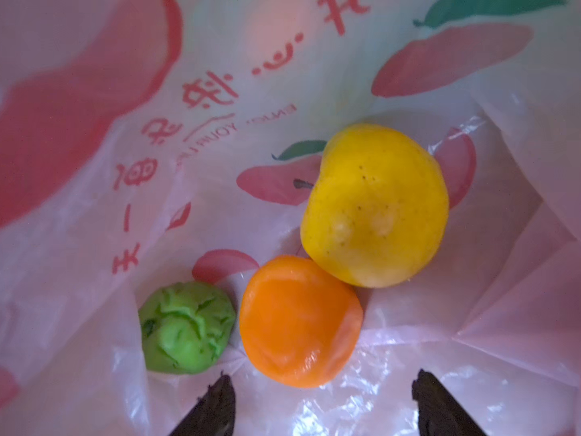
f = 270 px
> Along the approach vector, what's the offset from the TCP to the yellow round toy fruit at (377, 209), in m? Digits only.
0.043
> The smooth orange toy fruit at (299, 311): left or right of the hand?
left
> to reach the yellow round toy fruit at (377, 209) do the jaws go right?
Yes
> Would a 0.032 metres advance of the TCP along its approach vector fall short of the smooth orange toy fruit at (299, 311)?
Yes
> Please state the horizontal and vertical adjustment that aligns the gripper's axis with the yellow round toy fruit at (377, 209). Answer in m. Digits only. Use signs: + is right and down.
[0.019, -0.047]
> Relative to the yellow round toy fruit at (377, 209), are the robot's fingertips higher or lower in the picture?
Lower
